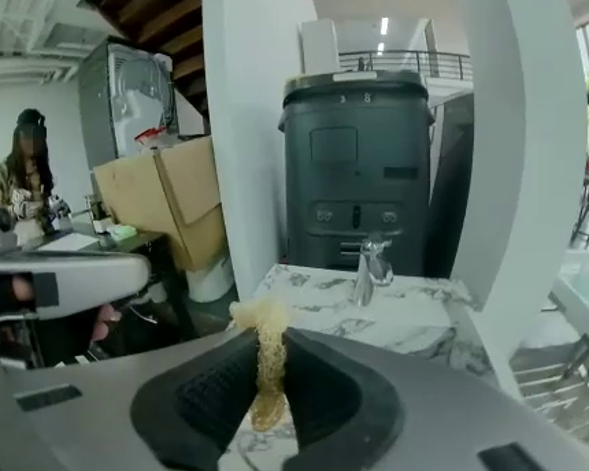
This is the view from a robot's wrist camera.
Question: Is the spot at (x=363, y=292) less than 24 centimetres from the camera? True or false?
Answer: False.

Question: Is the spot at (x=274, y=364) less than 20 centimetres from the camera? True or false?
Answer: True.

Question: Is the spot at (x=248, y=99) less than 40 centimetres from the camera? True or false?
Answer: False.

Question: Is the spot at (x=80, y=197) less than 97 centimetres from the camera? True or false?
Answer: False.

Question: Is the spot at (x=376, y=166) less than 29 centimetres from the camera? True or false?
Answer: False.

